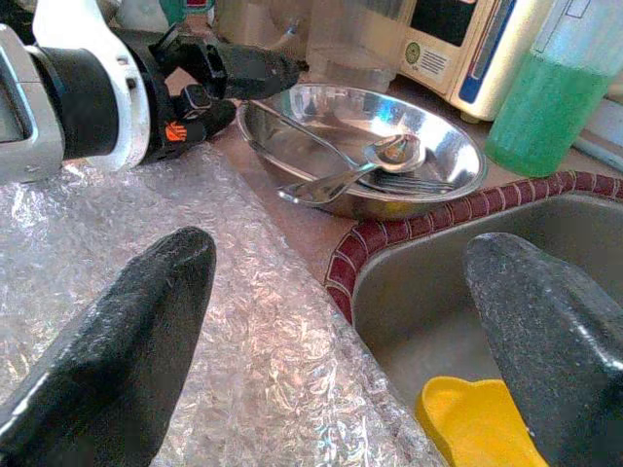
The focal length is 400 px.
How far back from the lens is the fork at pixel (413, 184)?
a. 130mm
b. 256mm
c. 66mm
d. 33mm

b

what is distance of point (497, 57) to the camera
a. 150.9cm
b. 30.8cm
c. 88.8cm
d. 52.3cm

b

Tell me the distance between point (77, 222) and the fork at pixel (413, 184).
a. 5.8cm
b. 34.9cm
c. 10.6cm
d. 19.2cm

d

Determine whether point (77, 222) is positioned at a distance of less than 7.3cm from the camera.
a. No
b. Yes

a

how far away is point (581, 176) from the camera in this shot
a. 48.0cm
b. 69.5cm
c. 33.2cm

c

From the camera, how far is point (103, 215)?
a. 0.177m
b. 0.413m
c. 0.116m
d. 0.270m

a

